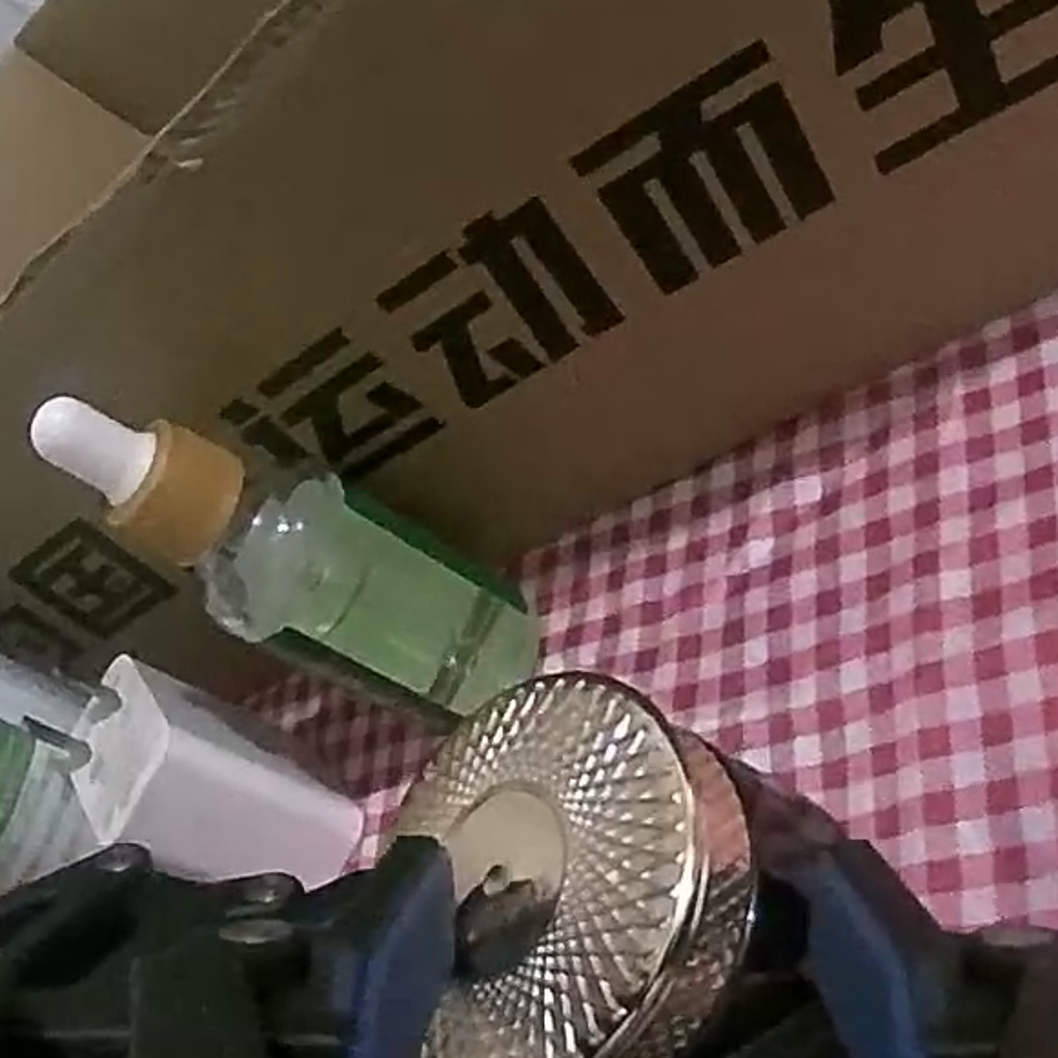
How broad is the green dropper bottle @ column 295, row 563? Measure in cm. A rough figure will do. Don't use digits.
Three centimetres.
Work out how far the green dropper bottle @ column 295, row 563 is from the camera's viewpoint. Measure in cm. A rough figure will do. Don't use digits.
Twenty-two centimetres.
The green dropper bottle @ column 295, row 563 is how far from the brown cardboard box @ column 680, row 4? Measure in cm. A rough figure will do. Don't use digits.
Eleven centimetres.
